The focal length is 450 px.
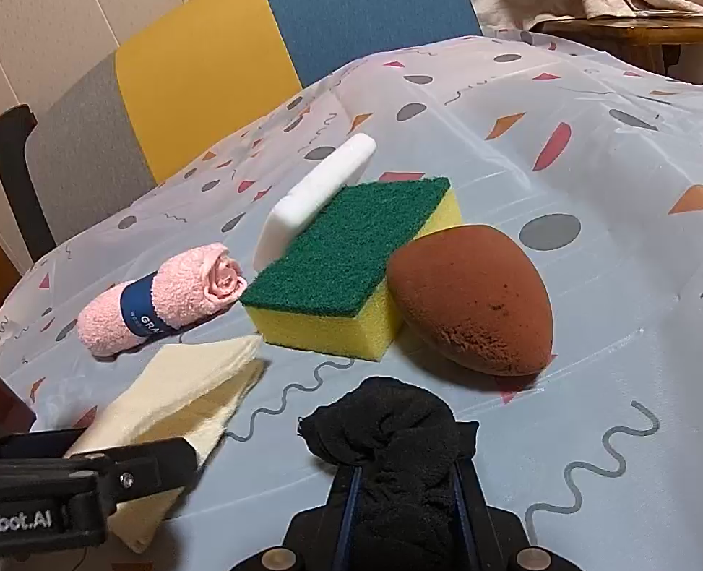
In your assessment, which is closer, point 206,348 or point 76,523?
point 76,523

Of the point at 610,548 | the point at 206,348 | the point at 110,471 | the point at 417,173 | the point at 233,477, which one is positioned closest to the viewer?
the point at 610,548

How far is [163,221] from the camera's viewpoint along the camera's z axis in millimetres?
572

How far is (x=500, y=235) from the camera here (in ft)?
0.470

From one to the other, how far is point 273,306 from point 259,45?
0.811 m

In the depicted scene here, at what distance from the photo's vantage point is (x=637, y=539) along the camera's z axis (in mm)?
80

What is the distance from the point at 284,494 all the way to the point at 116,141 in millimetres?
1008

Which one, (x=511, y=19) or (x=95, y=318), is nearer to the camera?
(x=95, y=318)

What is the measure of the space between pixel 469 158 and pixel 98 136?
0.954 metres

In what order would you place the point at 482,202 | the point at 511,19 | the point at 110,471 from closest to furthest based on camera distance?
the point at 110,471, the point at 482,202, the point at 511,19

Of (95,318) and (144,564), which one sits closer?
(144,564)

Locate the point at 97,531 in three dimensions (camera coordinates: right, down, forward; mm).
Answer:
(-66, 57, 85)

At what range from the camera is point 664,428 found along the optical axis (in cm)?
9.9

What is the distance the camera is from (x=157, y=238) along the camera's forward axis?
537 millimetres

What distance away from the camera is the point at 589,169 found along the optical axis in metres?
0.205

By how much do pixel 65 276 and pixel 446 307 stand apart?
24.78 inches

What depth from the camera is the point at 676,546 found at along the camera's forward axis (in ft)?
0.235

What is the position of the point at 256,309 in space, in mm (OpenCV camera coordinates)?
(-44, 10, 200)

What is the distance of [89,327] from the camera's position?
26.1 cm

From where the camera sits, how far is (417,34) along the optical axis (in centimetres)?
78.0

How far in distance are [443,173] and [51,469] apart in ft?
0.857

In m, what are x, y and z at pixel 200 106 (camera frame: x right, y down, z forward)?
(-0.325, -0.388, 0.858)

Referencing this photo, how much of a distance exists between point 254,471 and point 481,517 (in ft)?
0.321
